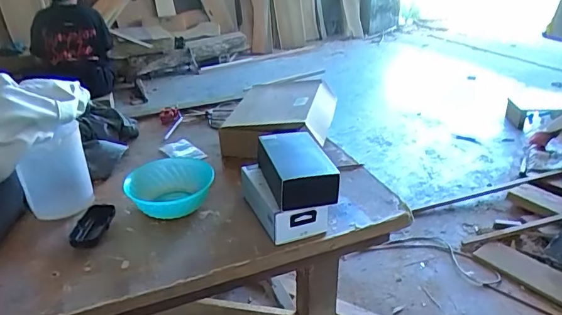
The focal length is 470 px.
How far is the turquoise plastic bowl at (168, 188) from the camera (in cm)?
91.6
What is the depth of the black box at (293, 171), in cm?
83.8
